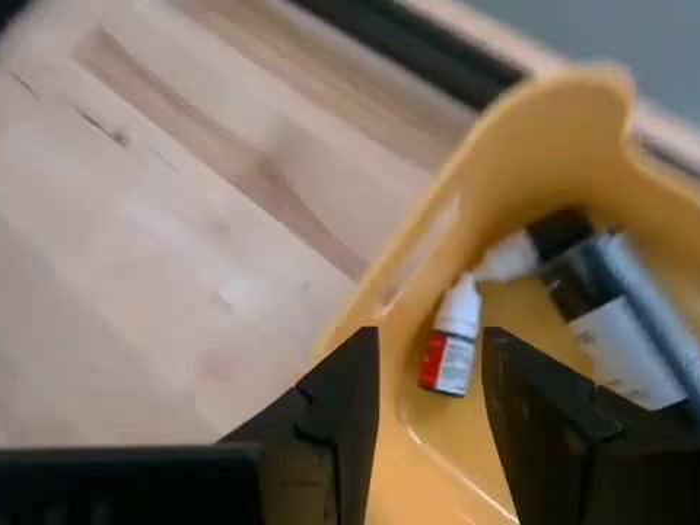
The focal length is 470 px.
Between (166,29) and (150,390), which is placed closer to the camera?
(150,390)

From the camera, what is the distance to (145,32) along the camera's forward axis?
27.5 centimetres

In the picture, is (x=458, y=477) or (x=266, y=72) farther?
(x=266, y=72)

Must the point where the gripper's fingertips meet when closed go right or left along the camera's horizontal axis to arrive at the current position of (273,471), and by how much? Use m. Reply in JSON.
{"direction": "left", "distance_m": 0.026}

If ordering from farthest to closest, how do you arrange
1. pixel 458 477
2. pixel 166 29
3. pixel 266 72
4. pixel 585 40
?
pixel 166 29, pixel 266 72, pixel 585 40, pixel 458 477

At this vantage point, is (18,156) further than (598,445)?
Yes

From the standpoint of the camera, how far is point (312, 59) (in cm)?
24.3

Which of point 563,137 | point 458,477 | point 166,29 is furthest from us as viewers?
point 166,29

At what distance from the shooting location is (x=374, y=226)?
215 millimetres

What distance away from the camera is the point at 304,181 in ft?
0.753

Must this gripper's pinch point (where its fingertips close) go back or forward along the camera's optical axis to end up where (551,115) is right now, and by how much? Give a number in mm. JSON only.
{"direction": "forward", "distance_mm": 25}

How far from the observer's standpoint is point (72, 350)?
23.9cm

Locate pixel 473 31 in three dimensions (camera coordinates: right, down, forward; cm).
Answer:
(5.7, -10.7, 21.4)

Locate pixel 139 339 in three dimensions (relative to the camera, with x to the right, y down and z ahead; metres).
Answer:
(-0.099, 0.036, 0.232)

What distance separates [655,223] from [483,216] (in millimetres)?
61

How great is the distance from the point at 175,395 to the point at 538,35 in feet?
0.783

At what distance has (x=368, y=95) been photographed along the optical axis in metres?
0.230

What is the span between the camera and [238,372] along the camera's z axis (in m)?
0.216

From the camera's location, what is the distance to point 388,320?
0.153 meters

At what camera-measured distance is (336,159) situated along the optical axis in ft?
0.746

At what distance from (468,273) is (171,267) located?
0.143 metres

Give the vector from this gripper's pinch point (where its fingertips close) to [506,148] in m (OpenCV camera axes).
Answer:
(0.027, -0.053, 0.030)

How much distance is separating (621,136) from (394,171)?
0.103 metres

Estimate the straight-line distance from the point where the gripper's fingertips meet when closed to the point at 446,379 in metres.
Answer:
0.072

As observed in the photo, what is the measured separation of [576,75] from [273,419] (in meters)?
0.119

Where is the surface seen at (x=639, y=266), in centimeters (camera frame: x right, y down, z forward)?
(9.9, 0.1, 15.3)

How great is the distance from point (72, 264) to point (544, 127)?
232mm
